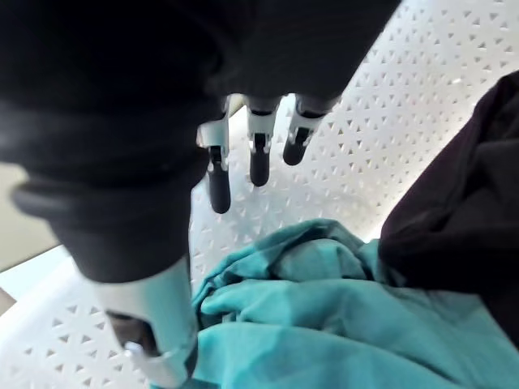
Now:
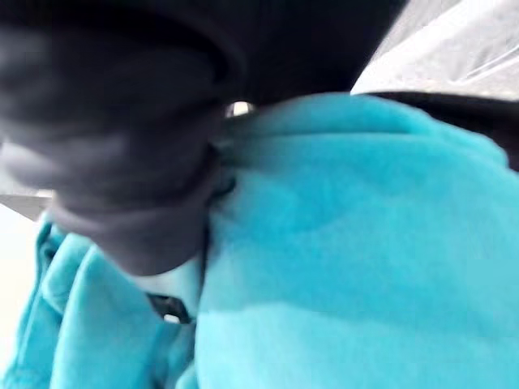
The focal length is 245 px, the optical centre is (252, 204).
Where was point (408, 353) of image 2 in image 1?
out of view
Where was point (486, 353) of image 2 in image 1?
out of view
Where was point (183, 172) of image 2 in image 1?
on the gripper
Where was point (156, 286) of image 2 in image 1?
on the gripper
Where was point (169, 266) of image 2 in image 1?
on the gripper
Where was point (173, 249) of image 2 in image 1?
on the gripper
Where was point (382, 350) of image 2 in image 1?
out of view
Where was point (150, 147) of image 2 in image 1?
on the gripper
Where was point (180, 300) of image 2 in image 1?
on the gripper
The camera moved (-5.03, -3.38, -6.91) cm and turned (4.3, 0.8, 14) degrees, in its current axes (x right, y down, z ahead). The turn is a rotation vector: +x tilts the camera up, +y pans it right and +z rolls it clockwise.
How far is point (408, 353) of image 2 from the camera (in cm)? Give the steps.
In image 1: out of view, so can't triangulate
Depth by eye: about 6.2 cm
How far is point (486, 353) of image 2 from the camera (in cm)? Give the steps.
In image 1: out of view, so can't triangulate
Depth by eye: about 6.1 cm
